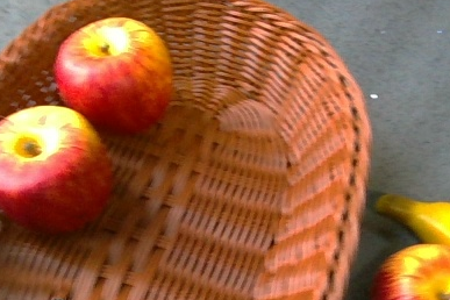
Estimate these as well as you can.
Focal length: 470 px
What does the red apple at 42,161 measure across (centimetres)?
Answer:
About 6.4cm.
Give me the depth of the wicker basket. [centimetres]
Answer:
About 28.2cm.
